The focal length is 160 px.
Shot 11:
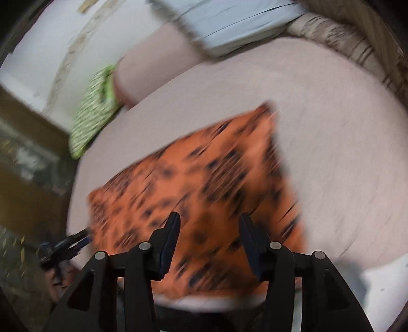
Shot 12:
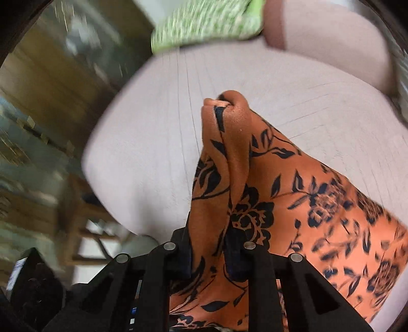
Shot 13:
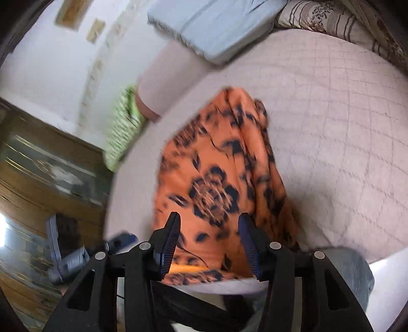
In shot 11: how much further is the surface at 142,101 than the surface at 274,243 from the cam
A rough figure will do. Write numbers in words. Fifty-four centimetres
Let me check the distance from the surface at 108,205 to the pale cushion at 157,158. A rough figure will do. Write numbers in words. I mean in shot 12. Twenty-three centimetres
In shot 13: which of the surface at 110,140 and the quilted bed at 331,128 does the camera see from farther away The surface at 110,140
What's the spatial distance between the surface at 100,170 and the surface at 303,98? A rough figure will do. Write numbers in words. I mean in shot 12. Sixty-eight centimetres
